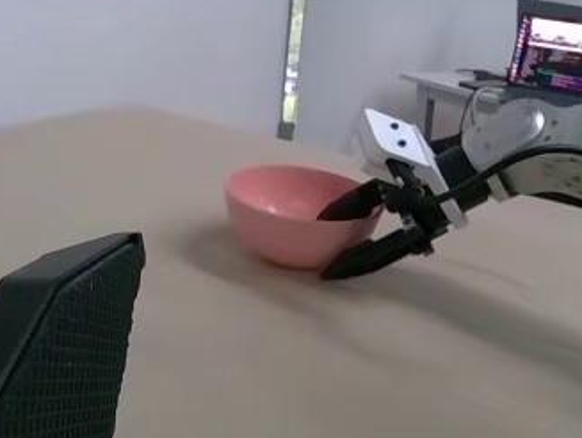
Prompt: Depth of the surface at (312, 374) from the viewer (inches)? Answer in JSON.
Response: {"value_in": 15.6}

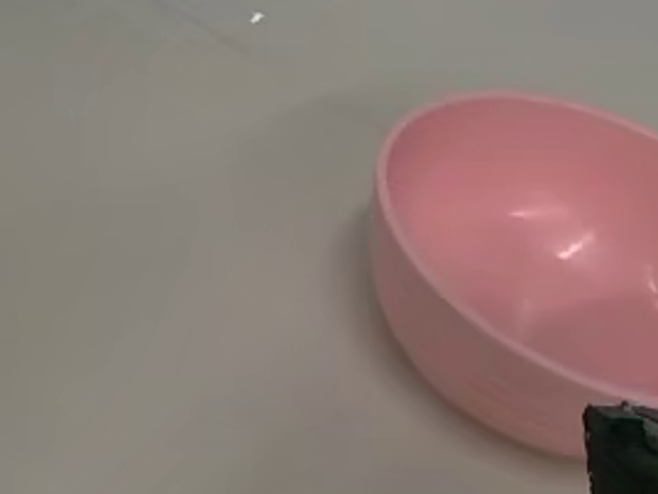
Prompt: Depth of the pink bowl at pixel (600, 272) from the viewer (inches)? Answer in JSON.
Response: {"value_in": 13.2}

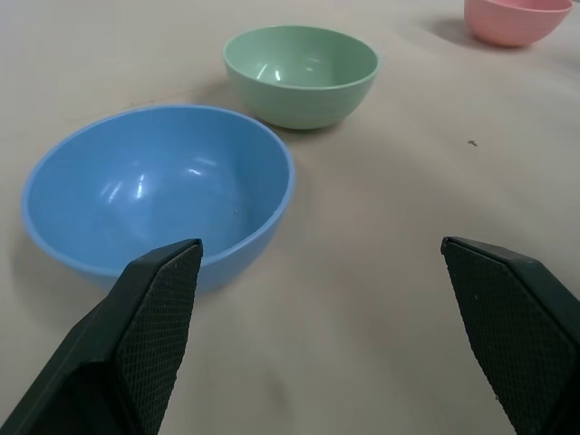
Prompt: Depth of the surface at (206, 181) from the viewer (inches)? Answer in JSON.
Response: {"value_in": 9.5}

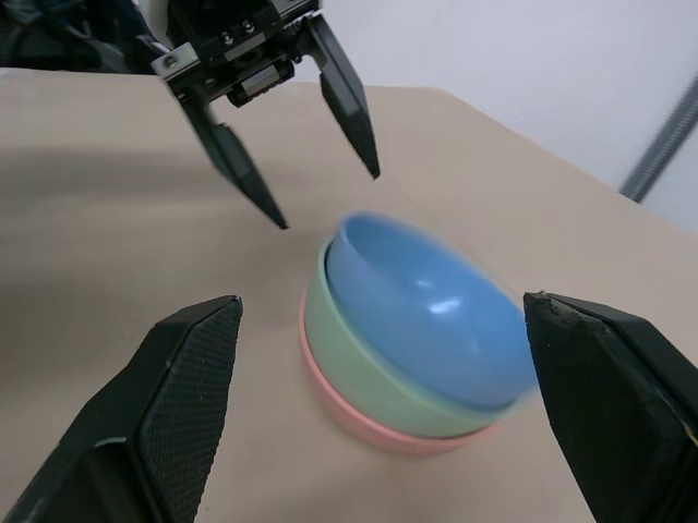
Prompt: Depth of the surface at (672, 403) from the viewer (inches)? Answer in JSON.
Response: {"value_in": 2.3}

